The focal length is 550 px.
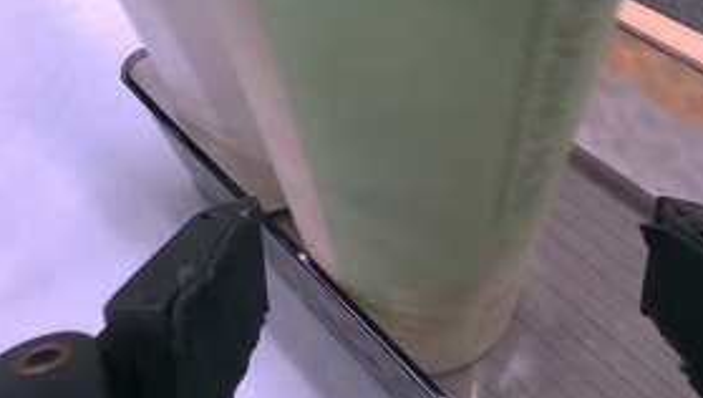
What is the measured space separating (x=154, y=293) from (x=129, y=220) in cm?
21.7

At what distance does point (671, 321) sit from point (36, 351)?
0.092 meters

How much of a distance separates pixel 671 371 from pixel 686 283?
5.77 inches

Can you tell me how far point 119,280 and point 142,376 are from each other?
201 mm

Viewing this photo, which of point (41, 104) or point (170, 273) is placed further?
point (41, 104)

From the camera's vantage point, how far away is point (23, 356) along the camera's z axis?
0.067 metres

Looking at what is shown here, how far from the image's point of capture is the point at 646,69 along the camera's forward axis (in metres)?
0.203

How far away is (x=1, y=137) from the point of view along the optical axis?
31.2cm

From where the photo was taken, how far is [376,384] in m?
0.214

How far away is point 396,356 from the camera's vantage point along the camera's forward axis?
143mm

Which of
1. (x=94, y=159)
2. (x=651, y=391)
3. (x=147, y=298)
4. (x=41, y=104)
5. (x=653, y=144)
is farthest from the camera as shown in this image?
(x=41, y=104)

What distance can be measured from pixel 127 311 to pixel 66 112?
287mm

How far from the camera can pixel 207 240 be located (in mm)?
84

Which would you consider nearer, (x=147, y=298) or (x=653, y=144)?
(x=147, y=298)

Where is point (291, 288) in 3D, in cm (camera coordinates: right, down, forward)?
(-2.5, 3.8, 23.8)

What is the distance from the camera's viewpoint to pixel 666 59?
19.3 centimetres

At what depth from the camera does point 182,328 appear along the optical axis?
0.228 ft

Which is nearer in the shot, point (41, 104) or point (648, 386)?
point (648, 386)

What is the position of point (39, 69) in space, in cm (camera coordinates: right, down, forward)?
(-18.1, -7.6, 33.9)

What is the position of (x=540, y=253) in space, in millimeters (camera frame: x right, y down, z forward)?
(83, 24, 233)

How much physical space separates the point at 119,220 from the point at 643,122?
243 mm

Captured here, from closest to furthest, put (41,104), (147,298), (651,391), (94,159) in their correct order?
(147,298) → (651,391) → (94,159) → (41,104)

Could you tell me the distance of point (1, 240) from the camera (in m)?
0.274
